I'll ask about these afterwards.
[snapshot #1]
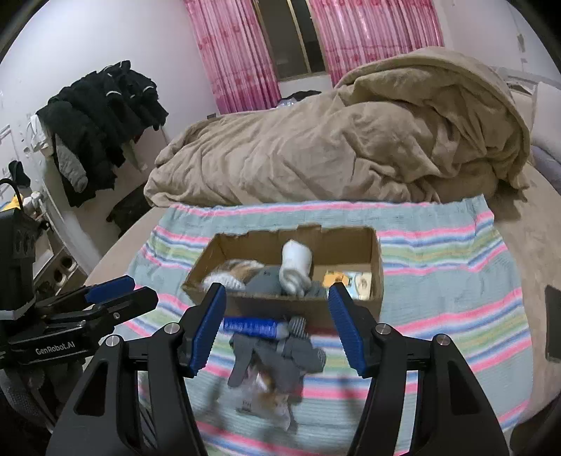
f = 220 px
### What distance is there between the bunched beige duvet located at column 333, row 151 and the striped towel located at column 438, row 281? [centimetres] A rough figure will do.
31 cm

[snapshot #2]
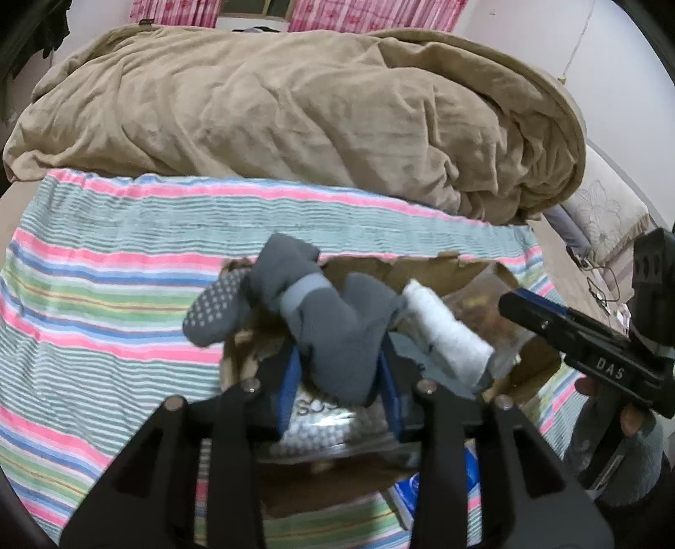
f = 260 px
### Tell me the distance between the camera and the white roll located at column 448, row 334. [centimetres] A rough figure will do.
16 cm

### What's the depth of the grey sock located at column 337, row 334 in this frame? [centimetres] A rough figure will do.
10 cm

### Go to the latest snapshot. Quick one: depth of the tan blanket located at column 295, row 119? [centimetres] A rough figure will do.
27 cm

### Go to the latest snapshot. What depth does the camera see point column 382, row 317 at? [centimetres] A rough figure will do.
11 cm

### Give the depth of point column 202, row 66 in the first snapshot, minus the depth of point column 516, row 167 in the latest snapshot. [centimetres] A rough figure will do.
190 cm

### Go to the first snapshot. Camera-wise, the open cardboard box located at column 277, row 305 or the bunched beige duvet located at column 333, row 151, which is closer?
The open cardboard box

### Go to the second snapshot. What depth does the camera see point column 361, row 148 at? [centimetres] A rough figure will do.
29 cm

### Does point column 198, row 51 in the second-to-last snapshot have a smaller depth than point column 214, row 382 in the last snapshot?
No

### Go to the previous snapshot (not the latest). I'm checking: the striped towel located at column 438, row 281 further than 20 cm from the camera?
Yes

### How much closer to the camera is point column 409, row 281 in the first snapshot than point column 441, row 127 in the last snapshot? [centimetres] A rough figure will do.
4 cm

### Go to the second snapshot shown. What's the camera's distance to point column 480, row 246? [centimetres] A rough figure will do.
35 cm

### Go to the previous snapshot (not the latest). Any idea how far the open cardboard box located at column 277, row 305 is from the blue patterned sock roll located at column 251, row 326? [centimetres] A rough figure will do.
4 cm

